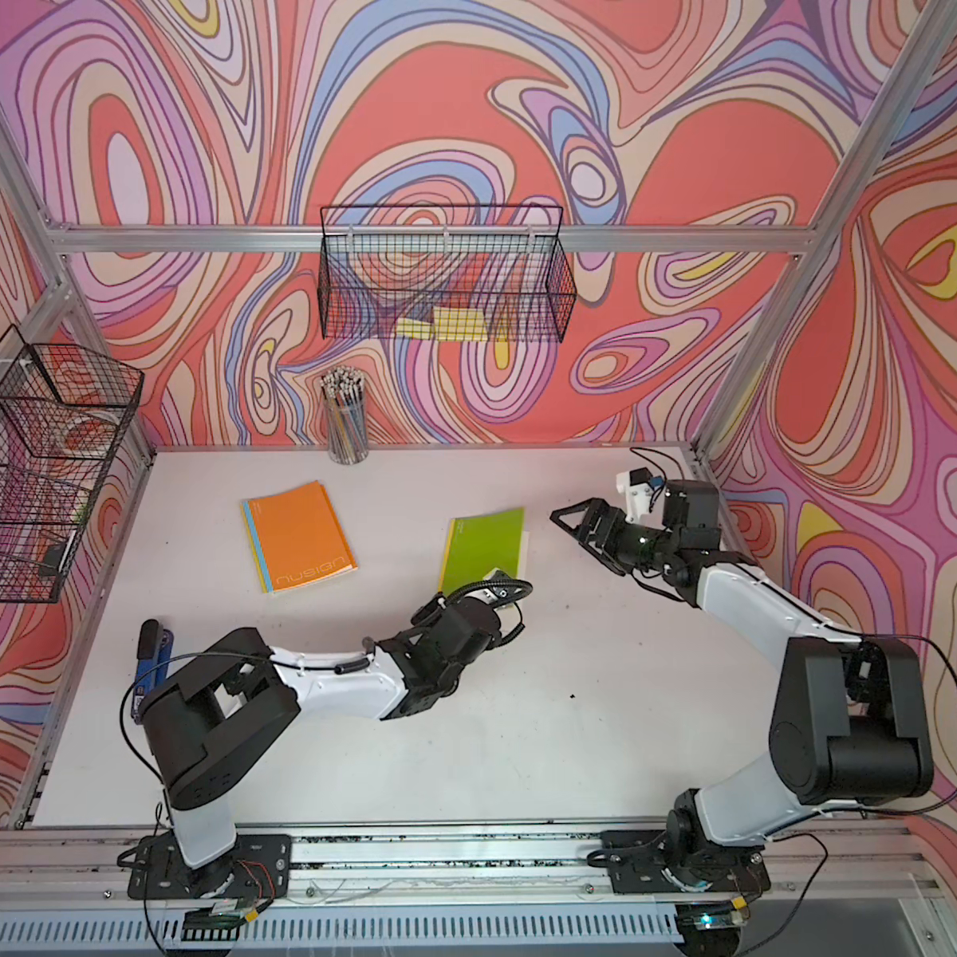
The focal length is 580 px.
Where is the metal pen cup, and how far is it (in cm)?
(347, 404), 109.0 cm
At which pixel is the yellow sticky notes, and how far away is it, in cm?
(462, 326), 84.1 cm
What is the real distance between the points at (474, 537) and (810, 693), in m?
0.644
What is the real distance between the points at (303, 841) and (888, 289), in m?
1.085
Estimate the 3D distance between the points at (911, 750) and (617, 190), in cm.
79.7
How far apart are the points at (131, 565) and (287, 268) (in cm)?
59.7
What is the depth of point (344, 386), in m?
1.072
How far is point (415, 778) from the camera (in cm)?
81.8
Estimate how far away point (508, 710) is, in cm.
88.0
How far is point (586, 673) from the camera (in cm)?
91.7
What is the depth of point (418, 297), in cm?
101.4
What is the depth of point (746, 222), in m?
0.911
